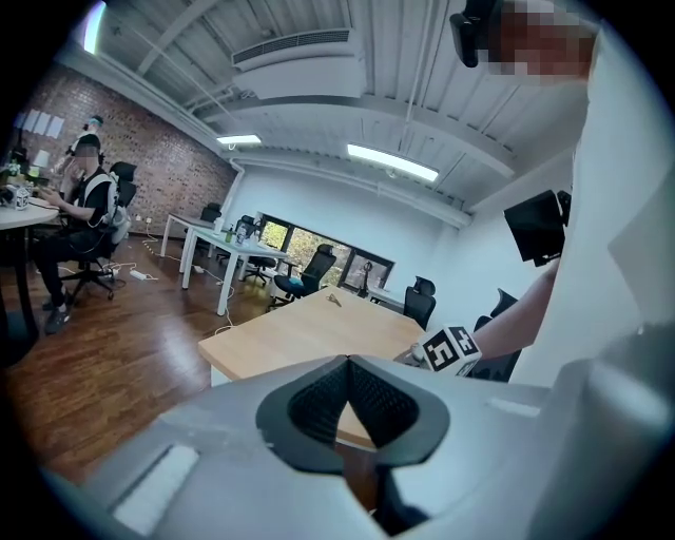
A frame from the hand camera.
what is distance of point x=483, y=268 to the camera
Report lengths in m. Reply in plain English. Maybe 1.52 m.
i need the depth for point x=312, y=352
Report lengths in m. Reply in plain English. Close to 0.39 m.
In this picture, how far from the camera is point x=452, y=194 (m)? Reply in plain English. The camera is 2.40 m from point x=452, y=194.
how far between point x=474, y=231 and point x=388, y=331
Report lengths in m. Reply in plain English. ~2.26 m
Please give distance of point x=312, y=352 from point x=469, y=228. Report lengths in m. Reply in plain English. approx 2.84 m
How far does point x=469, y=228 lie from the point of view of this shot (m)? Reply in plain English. Roughly 2.06 m.
